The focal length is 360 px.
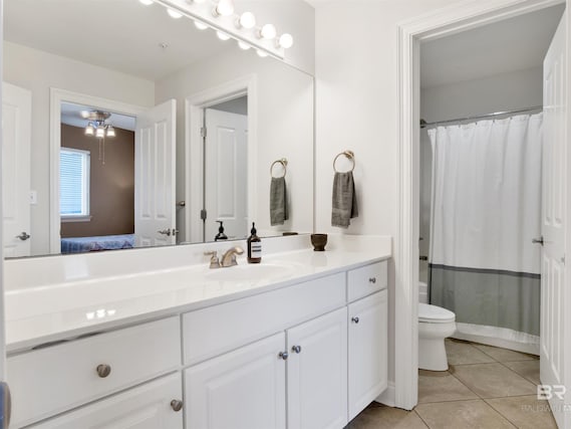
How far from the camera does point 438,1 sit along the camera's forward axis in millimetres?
1894

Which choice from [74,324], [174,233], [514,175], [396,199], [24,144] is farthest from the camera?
[514,175]

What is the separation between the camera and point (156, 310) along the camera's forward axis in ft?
3.03

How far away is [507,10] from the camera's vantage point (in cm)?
173

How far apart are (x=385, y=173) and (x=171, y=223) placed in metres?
1.20

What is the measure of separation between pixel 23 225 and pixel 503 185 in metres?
3.12

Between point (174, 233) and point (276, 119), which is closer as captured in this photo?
point (174, 233)

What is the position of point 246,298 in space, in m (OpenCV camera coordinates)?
(-0.13, 0.27, 1.19)

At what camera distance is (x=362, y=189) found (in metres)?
2.15

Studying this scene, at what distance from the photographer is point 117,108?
1.45m

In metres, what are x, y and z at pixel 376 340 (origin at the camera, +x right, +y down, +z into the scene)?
(0.48, 0.66, 1.91)

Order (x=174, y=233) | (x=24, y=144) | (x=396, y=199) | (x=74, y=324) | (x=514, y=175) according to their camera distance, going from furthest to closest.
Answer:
1. (x=514, y=175)
2. (x=396, y=199)
3. (x=174, y=233)
4. (x=24, y=144)
5. (x=74, y=324)

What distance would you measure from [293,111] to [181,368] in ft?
5.57

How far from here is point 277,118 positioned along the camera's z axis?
2.19 meters

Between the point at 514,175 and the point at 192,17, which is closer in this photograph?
the point at 192,17

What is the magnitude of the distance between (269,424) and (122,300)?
2.24ft

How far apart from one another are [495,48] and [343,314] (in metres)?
2.42

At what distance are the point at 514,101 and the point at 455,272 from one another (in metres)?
1.54

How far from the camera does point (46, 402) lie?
766 millimetres

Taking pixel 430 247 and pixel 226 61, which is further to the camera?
pixel 430 247

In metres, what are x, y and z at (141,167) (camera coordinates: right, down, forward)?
(-0.61, -0.20, 1.53)

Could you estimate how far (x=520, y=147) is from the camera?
282 cm

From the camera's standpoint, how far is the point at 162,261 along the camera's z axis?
60.8 inches
